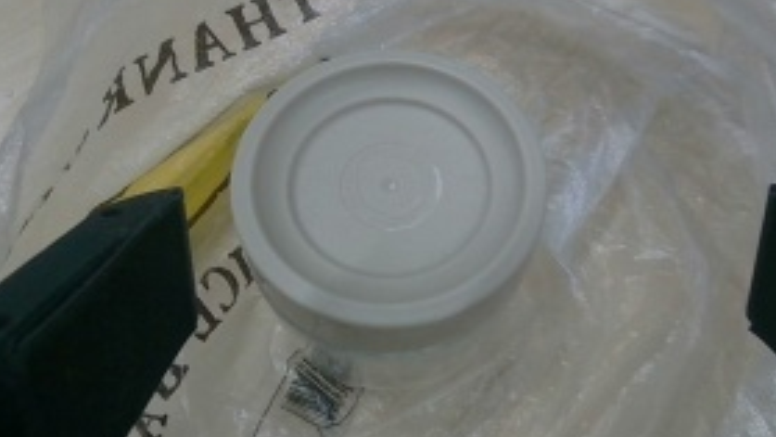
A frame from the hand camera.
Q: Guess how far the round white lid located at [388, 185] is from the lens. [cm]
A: That's 15.5 cm.
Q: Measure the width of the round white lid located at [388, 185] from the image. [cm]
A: The round white lid located at [388, 185]: about 7.5 cm.
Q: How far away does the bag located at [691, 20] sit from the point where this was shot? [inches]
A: Its depth is about 8.5 in.
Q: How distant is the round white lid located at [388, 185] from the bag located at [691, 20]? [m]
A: About 0.134 m, straight-line.
